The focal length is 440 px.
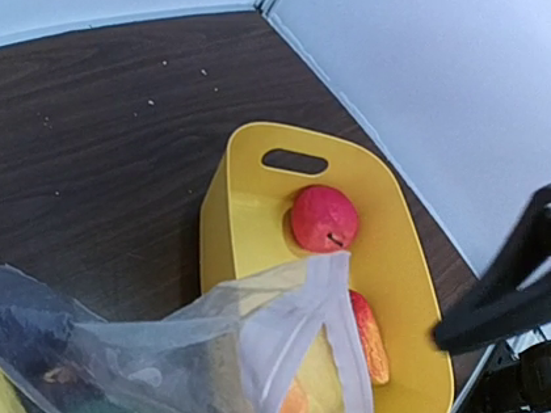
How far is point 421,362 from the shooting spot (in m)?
0.405

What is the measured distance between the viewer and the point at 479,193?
67.1cm

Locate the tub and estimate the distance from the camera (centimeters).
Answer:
[227, 213], 37.0 centimeters

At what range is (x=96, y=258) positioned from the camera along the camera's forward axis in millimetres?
397

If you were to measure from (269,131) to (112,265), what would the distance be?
20.2 cm

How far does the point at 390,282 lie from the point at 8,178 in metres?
0.421

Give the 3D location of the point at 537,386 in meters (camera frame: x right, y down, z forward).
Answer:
(0.319, 0.216, 0.442)

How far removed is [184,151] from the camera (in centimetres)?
51.8

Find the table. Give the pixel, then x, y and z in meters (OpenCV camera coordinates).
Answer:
(30, 173), at (-0.251, -0.034, 0.406)

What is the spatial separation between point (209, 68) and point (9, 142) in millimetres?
313

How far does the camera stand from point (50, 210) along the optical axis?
0.397m

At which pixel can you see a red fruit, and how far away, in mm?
(324, 218), 485 mm

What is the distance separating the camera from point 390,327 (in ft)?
1.506

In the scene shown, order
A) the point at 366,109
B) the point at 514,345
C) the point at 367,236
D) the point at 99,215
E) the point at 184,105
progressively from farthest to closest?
the point at 366,109, the point at 514,345, the point at 184,105, the point at 367,236, the point at 99,215

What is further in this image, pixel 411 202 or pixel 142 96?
pixel 411 202

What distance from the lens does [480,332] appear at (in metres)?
0.108

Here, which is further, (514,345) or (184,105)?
(514,345)

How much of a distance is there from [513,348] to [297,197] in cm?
42.5

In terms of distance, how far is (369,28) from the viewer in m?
0.705

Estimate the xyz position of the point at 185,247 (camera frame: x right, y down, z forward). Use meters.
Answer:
(-0.093, 0.042, 0.451)
